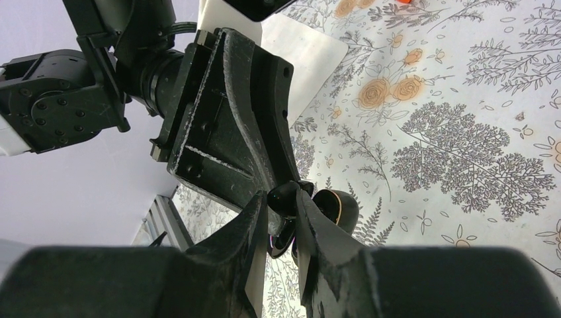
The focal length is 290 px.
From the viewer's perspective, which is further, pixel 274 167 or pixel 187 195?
pixel 187 195

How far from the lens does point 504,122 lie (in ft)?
0.741

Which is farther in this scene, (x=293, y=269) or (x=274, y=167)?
(x=293, y=269)

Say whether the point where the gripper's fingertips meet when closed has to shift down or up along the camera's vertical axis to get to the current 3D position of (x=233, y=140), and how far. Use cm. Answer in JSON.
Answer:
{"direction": "up", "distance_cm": 3.2}

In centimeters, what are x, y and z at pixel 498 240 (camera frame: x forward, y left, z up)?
(20.4, -15.5, -5.6)

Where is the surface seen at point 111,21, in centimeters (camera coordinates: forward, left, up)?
(20.3, 12.3, 10.1)

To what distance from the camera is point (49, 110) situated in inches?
8.36

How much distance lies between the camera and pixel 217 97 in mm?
181

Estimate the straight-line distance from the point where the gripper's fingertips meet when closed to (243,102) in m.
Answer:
0.064

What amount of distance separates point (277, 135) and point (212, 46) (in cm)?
7.0

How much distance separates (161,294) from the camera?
30 mm

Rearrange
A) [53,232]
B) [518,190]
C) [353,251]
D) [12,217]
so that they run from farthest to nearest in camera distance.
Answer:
[53,232] → [12,217] → [518,190] → [353,251]

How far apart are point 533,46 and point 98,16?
336mm

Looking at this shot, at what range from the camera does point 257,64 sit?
203 millimetres

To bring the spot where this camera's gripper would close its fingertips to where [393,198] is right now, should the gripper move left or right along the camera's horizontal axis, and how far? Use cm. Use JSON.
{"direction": "right", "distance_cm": 10.6}

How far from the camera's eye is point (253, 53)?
19.6cm

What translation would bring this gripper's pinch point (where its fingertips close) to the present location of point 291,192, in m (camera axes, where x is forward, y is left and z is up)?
(0.004, -0.005, 0.002)

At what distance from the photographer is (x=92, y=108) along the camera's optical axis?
0.220 metres

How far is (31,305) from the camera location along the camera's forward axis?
0.097ft

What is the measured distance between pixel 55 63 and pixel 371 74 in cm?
31.4

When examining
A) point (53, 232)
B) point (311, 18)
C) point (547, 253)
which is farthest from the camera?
point (53, 232)

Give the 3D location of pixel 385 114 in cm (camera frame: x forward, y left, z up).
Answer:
(31.1, -11.1, 5.2)

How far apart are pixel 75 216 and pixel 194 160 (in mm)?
630

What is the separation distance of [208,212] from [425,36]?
16.53 inches

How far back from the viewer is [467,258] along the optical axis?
3.2 centimetres

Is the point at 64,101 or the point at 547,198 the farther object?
the point at 64,101
